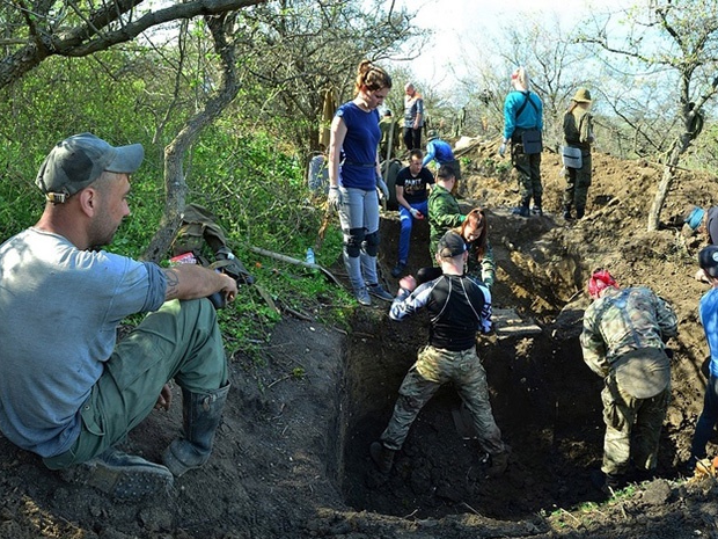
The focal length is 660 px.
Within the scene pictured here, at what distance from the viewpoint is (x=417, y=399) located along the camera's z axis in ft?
18.6

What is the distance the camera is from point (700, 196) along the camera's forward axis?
10204 mm

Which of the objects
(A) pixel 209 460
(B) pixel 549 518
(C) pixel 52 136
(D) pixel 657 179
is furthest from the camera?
(D) pixel 657 179

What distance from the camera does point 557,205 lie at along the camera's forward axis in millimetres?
11428

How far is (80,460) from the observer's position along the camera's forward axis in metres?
2.90

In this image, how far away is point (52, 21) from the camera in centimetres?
363

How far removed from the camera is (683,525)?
12.5 feet

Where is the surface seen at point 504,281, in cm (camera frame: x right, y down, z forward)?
(213, 17, 960)

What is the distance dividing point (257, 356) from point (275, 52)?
3907 mm

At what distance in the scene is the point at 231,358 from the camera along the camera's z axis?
16.1 ft

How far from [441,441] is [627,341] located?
86.9 inches

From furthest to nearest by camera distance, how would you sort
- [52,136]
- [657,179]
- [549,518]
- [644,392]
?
1. [657,179]
2. [52,136]
3. [644,392]
4. [549,518]

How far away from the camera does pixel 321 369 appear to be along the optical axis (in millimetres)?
5477

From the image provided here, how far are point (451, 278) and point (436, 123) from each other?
13732 mm

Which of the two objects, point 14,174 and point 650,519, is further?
point 14,174

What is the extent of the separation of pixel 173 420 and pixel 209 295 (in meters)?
1.14

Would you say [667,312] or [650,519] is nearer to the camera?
[650,519]

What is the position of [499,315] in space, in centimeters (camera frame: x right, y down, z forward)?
(156, 51, 725)

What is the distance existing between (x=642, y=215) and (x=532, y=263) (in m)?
2.33

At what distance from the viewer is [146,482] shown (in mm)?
3119

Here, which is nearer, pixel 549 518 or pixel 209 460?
pixel 209 460

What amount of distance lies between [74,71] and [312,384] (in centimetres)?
402

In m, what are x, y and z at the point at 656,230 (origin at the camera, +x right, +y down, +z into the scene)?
(4.27, -0.57, 9.32)
